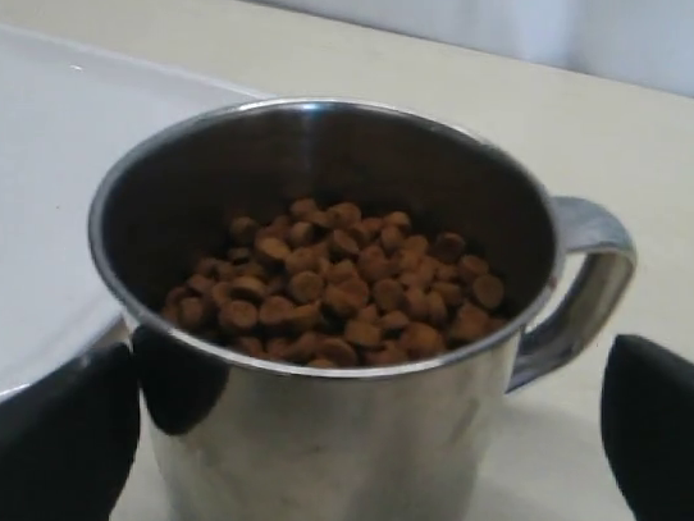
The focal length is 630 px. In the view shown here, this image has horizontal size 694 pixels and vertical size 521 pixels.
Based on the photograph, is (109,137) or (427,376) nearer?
(427,376)

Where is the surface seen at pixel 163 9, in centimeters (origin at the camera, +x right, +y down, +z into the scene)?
(-12.3, -16.8, 42.2)

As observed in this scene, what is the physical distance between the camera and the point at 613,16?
1.170ft

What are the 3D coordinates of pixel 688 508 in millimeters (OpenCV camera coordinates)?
(50, 36, 94)

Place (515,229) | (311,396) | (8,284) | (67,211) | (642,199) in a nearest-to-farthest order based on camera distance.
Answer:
(311,396) < (515,229) < (8,284) < (67,211) < (642,199)

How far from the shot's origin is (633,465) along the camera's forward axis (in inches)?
4.30

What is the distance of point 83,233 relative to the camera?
228 millimetres

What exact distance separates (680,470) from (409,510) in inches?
1.91

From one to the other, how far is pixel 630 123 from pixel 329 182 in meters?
0.24

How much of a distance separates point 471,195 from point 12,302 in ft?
0.48

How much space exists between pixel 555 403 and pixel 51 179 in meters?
0.20

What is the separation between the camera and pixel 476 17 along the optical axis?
15.30 inches

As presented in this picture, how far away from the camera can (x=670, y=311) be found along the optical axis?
218mm

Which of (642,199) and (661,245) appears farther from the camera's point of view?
(642,199)

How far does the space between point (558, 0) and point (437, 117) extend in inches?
4.54

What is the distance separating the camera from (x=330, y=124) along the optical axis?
15.3 centimetres

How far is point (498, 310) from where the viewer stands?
0.14m

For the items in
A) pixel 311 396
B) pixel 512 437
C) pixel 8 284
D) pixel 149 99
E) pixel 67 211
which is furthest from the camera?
pixel 149 99

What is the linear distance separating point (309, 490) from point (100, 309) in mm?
113

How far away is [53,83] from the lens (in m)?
0.32

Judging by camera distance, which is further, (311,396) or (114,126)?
(114,126)

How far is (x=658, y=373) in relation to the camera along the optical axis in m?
0.10

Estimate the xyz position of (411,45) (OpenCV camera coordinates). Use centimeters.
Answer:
(4.2, -13.8, 40.2)
